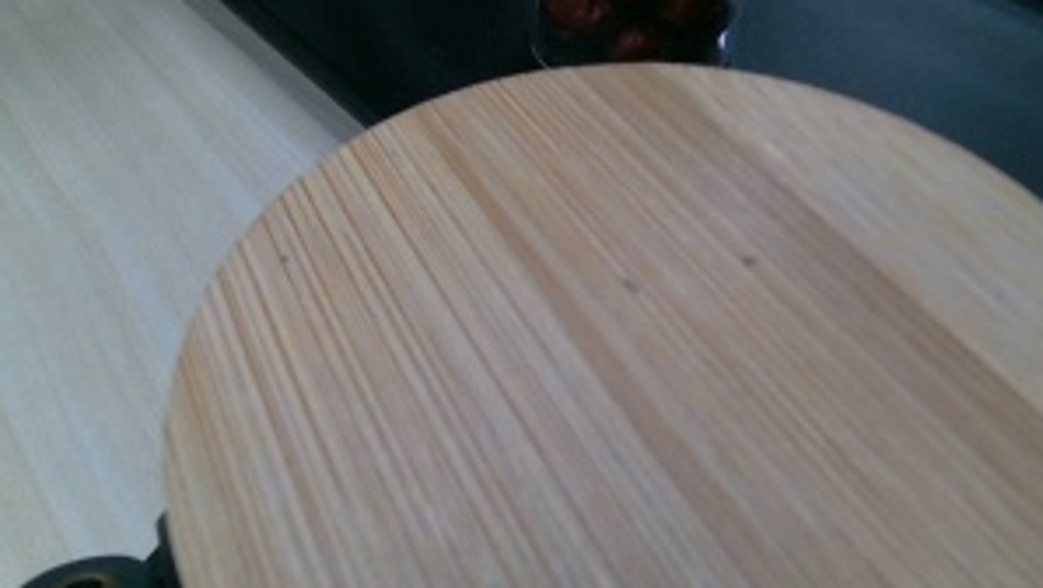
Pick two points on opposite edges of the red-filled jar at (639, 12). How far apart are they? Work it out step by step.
Actual span ≈ 5.5 cm
Opposite edges: (537, 12), (729, 12)
Span in the image = 729 − 537 = 192 px
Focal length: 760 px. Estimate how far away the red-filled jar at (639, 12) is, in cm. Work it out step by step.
Depth = focal length × actual span / span in the image = 760 × 5.5 / 192 = 21.8 cm
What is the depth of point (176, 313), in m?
0.201
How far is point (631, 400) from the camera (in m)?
0.066
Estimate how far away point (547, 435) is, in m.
0.064
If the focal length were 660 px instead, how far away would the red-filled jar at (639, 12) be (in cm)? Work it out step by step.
Depth = focal length × actual span / span in the image = 660 × 5.5 / 192 = 18.9 cm
